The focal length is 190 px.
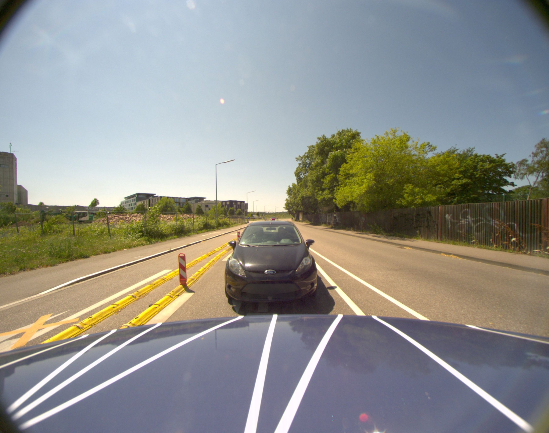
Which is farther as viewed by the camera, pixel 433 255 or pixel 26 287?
pixel 433 255

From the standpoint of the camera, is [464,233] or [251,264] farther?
[464,233]

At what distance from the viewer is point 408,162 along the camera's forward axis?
48.7 feet

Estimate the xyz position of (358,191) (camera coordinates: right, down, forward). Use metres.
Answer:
(5.94, -1.94, 13.77)

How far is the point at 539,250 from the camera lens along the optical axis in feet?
23.0

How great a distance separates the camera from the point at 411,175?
13.8 metres

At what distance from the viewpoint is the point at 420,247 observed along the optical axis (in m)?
9.94

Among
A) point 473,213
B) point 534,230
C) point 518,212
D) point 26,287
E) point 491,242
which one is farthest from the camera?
point 473,213

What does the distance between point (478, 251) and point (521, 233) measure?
1466 mm

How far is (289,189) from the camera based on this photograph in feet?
209

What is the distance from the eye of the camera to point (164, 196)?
66632 millimetres

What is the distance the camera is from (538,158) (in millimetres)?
45997

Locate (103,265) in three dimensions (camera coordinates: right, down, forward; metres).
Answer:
(-6.19, 1.67, 6.92)

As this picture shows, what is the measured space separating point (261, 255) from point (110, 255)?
8582 mm

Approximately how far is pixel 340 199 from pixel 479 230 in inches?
383

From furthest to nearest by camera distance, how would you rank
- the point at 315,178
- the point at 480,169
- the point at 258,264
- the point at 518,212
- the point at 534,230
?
the point at 480,169, the point at 315,178, the point at 518,212, the point at 534,230, the point at 258,264

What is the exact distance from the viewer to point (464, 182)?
4446 cm

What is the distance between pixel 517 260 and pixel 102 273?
13880 mm

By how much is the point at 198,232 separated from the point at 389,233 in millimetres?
16766

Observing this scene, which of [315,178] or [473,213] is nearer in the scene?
[473,213]

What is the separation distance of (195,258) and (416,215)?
1344 centimetres

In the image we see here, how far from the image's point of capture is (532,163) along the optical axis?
4654cm

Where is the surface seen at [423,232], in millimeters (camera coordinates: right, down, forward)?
(9211, 868, 12037)
